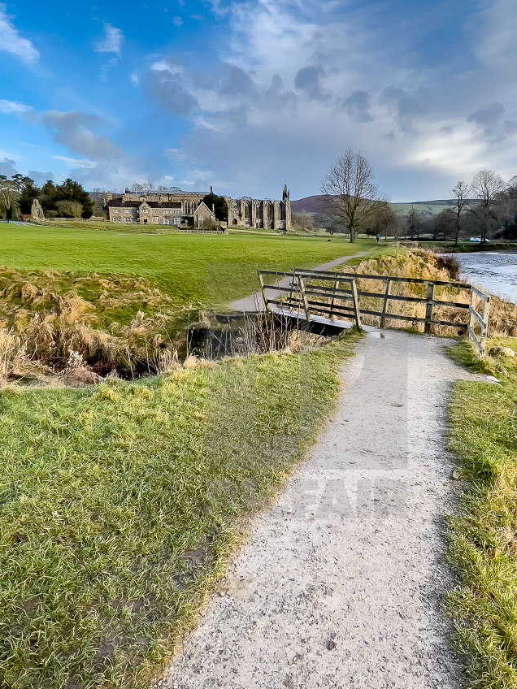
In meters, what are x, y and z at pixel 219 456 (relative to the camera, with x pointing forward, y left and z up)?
(5.60, 0.43, -1.40)

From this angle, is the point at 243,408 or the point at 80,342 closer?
the point at 243,408

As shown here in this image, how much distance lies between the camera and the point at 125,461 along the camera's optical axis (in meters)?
5.42

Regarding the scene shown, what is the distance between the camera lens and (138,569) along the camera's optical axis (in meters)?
3.76

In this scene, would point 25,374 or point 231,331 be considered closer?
point 25,374

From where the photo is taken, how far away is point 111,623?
3.28m

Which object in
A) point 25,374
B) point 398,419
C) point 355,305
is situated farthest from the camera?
point 355,305

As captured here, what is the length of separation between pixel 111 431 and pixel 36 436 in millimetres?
879

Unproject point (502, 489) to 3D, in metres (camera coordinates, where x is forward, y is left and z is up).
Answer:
(4.77, -2.79, -1.66)

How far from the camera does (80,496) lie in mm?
4735

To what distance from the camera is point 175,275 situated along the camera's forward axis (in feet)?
64.4

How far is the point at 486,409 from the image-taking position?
6.73m

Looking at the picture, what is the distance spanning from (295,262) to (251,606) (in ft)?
76.3

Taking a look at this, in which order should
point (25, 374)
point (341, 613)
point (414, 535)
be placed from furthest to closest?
point (25, 374) → point (414, 535) → point (341, 613)

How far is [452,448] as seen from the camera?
5594 mm

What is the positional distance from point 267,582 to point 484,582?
182 cm

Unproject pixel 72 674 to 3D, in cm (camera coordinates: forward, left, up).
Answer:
(291, 113, -207)

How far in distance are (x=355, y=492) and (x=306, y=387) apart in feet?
10.3

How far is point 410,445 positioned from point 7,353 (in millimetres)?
8678

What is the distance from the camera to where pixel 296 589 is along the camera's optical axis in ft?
11.7

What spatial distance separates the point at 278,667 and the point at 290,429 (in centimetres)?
355

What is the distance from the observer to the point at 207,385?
7938mm

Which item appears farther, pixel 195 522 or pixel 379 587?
pixel 195 522
